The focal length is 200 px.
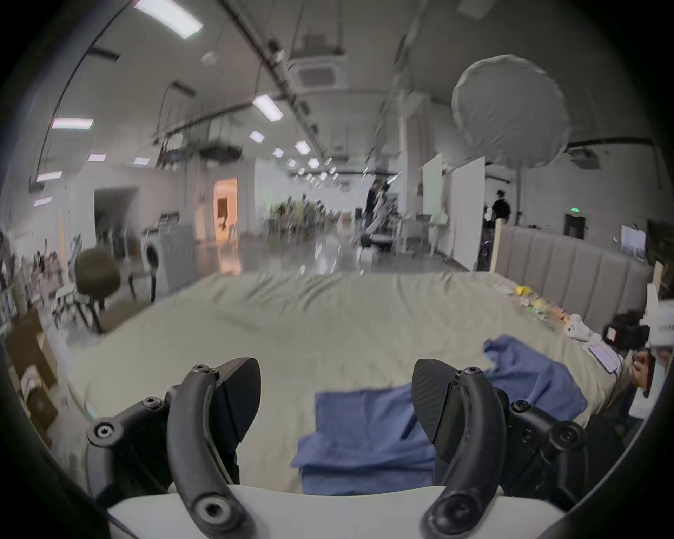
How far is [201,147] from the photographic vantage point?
4.752 m

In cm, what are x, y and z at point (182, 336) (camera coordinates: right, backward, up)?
(-51.9, -51.3, -22.1)

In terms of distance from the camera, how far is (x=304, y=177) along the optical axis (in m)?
7.033

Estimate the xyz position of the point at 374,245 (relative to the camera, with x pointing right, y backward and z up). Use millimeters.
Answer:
(768, -4118, 520)

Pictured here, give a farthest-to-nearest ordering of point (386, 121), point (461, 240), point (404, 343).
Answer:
point (386, 121)
point (461, 240)
point (404, 343)

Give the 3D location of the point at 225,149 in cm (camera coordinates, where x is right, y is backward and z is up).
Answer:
(-372.7, -517.7, 402.5)

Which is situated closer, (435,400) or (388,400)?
(435,400)

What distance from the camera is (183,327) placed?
22.15 inches

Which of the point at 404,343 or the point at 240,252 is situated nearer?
the point at 404,343

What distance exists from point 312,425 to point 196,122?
6571 mm

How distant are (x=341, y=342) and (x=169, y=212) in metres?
7.898

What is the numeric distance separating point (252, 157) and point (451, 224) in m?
6.831

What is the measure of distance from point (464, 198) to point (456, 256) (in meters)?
1.069

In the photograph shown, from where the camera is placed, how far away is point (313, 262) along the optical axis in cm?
364.0

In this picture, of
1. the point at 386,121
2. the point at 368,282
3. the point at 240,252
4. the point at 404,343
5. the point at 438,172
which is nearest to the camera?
the point at 404,343

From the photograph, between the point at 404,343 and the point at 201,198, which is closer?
the point at 404,343

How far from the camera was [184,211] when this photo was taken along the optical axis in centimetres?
568.8

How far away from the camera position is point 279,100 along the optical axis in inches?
137.86

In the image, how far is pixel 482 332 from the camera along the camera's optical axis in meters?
0.537

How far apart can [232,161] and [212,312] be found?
7.576 m

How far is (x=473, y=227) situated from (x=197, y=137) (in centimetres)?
862.0

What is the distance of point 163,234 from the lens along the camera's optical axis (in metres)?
1.723

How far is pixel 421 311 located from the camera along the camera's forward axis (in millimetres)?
709
